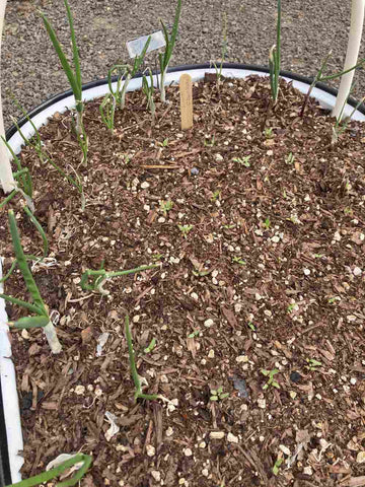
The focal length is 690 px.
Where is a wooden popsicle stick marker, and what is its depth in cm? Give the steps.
Location: (186, 100)
Edge pixels: (186, 74), (187, 129)
Size in pixels = sqrt((187 - 186)^2 + (129 - 74)^2) = 55 px
Physical size: about 7.7 cm
Depth = focal length * physical size / size in pixels = 690 * 7.7 / 55 = 96.6 cm
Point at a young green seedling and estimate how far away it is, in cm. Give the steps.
Location: (45, 153)
Edge pixels: (11, 94), (84, 207)
Size in pixels = sqrt((84 - 11)^2 + (207 - 94)^2) = 135 px
Physical size: about 18.5 cm
Depth = focal length * physical size / size in pixels = 690 * 18.5 / 135 = 94.6 cm
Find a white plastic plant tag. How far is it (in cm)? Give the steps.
Location: (142, 42)
Edge pixels: (127, 50), (163, 38)
Size in pixels = sqrt((163 - 127)^2 + (50 - 38)^2) = 38 px
Physical size: about 5.5 cm
Depth = focal length * physical size / size in pixels = 690 * 5.5 / 38 = 99.9 cm
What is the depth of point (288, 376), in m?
0.826
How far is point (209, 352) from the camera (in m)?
0.837
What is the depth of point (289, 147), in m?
1.006
